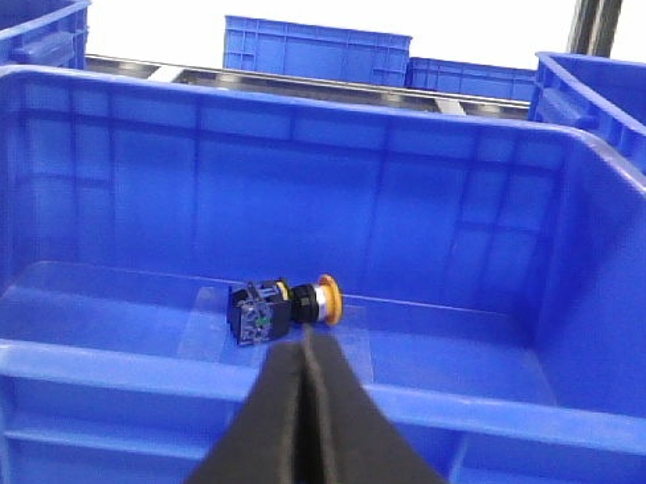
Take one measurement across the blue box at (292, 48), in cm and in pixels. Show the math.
Physical size: about 41.8 cm
Endpoints: (225, 41), (406, 62)
Size in pixels = sqrt((406 - 225)^2 + (62 - 41)^2) = 182 px
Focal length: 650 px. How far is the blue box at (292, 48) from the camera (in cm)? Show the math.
Distance from the camera = focal length * physical size / size in pixels = 650 * 41.8 / 182 = 149.3 cm
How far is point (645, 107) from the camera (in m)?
0.777
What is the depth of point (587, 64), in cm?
76.4
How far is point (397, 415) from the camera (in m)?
0.187
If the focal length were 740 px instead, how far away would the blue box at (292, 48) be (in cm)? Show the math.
Distance from the camera = focal length * physical size / size in pixels = 740 * 41.8 / 182 = 170.0 cm
